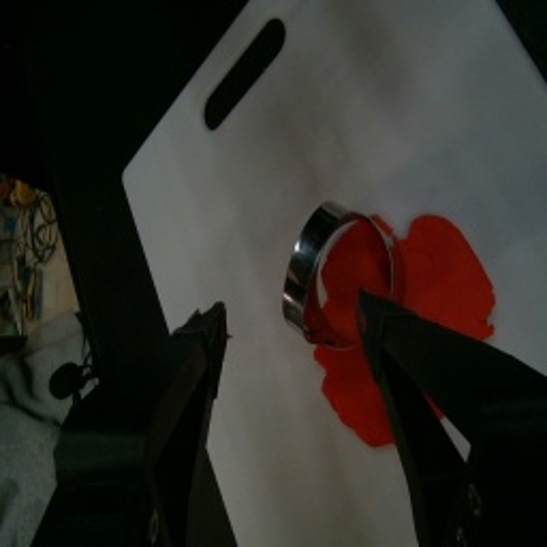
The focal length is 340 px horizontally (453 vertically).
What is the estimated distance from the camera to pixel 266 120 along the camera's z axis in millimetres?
246

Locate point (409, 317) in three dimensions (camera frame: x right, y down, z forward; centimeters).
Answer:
(4.6, 1.2, 11.4)

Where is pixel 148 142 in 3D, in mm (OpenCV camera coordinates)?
(-115, -88, 304)

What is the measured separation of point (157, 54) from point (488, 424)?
0.327 meters

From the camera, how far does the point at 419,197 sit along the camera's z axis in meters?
0.194

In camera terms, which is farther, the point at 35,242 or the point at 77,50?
the point at 35,242

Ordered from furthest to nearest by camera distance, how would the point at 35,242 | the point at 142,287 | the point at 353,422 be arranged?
1. the point at 35,242
2. the point at 142,287
3. the point at 353,422

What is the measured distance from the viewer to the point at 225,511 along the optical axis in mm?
252

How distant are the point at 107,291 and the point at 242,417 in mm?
172

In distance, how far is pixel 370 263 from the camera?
0.667 ft

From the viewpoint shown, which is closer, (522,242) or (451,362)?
(451,362)

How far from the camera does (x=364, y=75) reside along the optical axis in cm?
21.2

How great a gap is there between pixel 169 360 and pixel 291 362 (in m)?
0.143

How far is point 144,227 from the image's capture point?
30.2cm

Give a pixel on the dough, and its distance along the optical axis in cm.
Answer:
(447, 276), 18.2 cm

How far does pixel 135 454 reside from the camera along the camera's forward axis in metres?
0.070

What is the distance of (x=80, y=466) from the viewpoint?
0.230ft

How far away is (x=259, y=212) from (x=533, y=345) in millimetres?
172
